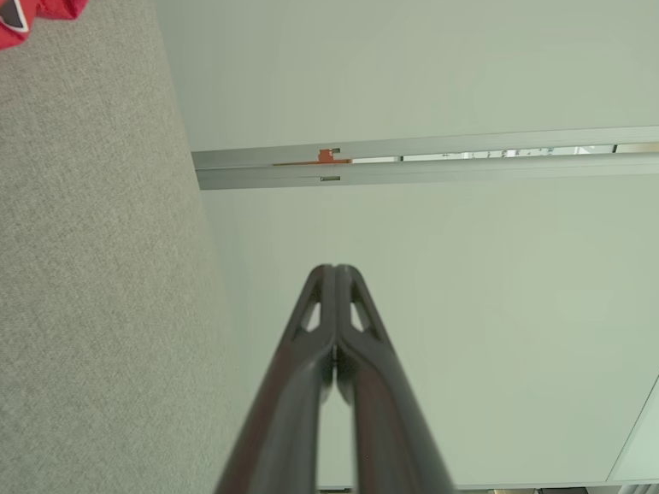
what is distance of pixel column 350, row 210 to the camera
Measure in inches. Approximately 29.9 in
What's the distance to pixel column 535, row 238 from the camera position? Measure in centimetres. Approximately 77.2 cm
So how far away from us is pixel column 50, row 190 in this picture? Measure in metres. Approximately 0.199 m
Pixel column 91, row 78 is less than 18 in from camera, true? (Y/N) Y
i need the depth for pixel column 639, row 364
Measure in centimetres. Approximately 91.3 cm
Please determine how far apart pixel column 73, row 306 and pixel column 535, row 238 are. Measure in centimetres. Approximately 76.1 cm
